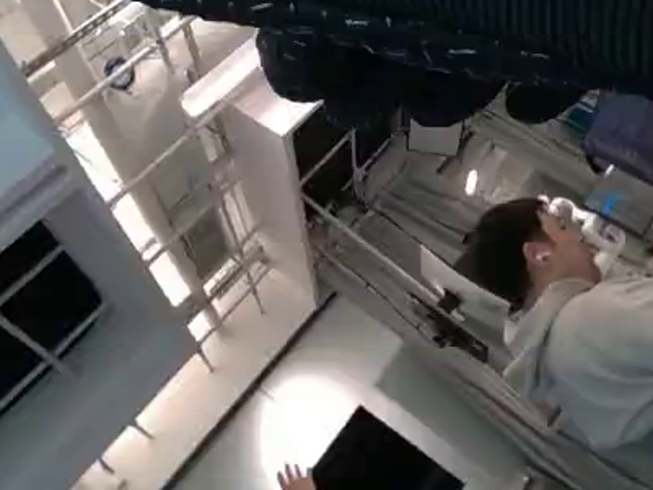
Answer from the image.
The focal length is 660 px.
1. is the seated person at (626, 321) closer than 80 in to the camera
True or false?
True
2. For the log: distance between the seated person at (626, 321) and pixel (611, 315) (inches)? Leave out the unit.
1.0
3. Can you tell how far pixel (536, 347) is from the camera (inches)? Leave out the unit.
45.4
4. What's the z-distance of pixel (609, 331) from the camera (inches)? Leave out the unit.
41.2
5. What's the distance from my viewpoint to pixel (611, 315) (inches)? Leave out the unit.
41.3
